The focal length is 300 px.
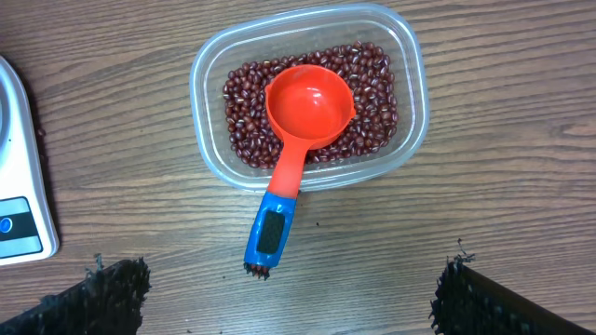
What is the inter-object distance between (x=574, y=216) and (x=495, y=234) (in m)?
0.068

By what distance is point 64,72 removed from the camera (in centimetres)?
29.1

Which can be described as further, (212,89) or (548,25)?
(548,25)

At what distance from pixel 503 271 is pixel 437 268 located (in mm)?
59

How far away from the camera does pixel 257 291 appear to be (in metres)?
0.286

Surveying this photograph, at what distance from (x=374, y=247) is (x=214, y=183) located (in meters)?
0.160

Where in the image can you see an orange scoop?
(307,106)

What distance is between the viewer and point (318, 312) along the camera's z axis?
0.928 ft

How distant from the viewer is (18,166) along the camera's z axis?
0.896ft

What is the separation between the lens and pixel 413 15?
0.268 m

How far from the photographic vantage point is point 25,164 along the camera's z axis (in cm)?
27.3

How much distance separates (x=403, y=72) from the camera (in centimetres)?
21.2

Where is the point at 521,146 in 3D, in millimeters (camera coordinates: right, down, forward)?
(200, -17, 266)

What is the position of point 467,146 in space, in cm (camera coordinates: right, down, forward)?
(15.3, -1.7, 26.9)

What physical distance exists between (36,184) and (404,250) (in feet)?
1.131

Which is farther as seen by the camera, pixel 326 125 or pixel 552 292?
pixel 552 292

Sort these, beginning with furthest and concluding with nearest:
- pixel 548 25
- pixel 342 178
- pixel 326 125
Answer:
pixel 548 25 → pixel 326 125 → pixel 342 178

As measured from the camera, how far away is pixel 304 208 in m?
0.280
